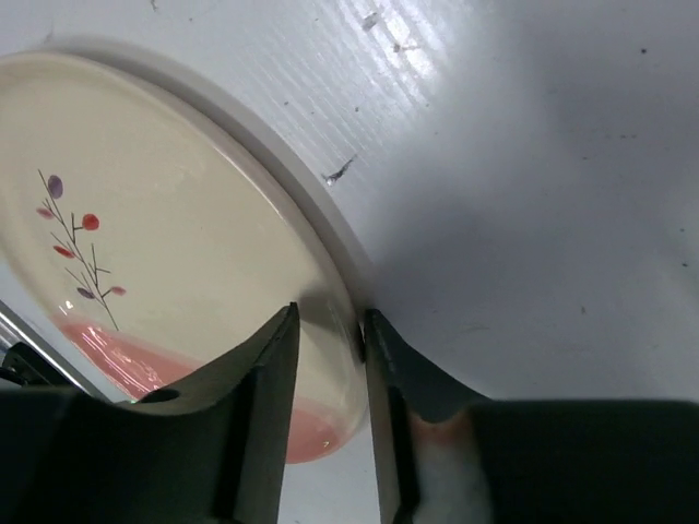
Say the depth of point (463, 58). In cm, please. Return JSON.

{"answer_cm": 9.4}

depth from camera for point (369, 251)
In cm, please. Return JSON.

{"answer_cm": 13.5}

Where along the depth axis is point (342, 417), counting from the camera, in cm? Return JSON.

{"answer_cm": 18.5}

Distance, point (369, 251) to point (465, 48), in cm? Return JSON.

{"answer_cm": 6.3}

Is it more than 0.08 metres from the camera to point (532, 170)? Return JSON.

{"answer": true}

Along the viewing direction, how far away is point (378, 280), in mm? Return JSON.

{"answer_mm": 140}

